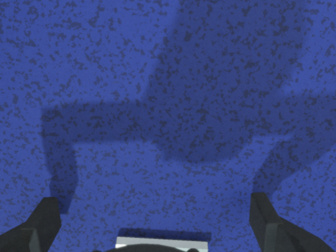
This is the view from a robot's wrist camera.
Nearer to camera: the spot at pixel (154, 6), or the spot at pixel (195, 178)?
The spot at pixel (154, 6).

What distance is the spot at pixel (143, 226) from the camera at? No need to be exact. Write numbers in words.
Eighteen centimetres.

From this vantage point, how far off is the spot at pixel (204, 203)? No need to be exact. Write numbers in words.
Eighteen centimetres.

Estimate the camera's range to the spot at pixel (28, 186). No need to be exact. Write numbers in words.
Seventeen centimetres.

